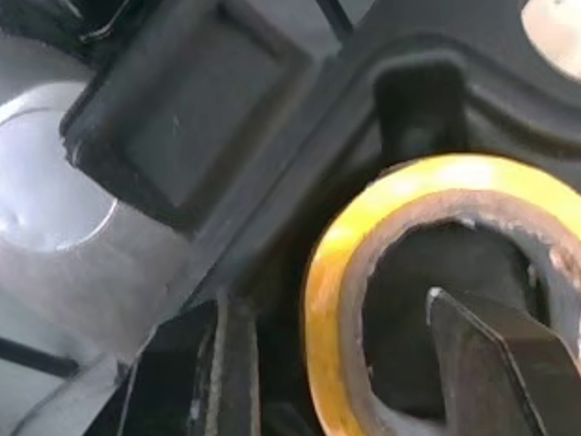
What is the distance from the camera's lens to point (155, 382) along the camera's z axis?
7.3 cm

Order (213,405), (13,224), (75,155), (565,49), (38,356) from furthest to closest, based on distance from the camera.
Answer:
(38,356)
(13,224)
(565,49)
(75,155)
(213,405)

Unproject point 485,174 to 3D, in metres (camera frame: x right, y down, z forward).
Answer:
(0.026, -0.006, 0.100)

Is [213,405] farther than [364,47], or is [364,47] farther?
[364,47]

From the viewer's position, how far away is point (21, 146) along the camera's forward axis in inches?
9.82

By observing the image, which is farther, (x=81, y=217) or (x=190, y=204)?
(x=81, y=217)

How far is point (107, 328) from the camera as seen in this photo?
0.961 ft

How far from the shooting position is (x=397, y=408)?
109 millimetres

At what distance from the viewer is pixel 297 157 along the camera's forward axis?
0.110 meters

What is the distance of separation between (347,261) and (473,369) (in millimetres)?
25

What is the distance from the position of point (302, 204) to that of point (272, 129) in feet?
0.041

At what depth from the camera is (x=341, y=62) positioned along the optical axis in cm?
10.9

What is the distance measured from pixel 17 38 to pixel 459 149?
23.3cm

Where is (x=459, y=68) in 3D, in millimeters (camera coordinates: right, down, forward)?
(25, -22, 109)

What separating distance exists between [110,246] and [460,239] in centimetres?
19.0

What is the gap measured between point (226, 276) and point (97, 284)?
0.595 ft

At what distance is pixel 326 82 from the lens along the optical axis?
10.8 centimetres

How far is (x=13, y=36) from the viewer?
0.964 feet

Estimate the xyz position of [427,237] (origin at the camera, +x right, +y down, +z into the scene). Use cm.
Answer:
(2.0, 0.3, 10.9)

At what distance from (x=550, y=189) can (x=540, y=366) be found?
3.2 cm

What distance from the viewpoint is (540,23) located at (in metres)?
0.128

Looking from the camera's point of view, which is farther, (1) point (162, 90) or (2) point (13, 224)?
(2) point (13, 224)

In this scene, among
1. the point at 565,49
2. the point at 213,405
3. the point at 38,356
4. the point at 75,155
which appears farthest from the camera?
the point at 38,356
